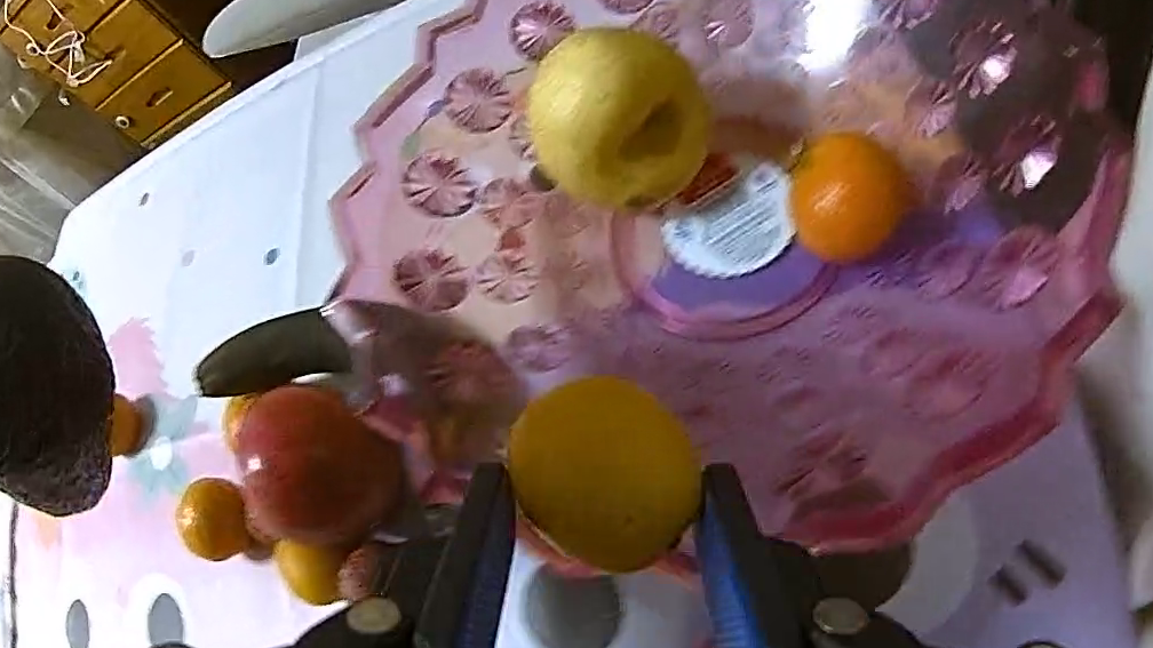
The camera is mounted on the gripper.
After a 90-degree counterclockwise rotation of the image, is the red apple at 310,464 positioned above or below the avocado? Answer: above
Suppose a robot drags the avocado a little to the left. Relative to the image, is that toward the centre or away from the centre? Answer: away from the centre
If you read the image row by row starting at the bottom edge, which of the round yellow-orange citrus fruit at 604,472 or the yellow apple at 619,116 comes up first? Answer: the round yellow-orange citrus fruit
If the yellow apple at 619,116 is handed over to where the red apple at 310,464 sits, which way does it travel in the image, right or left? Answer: left
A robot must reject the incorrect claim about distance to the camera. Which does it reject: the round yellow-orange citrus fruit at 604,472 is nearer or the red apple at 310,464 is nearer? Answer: the red apple is nearer
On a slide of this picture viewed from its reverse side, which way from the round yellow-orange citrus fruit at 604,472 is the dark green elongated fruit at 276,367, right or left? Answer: right
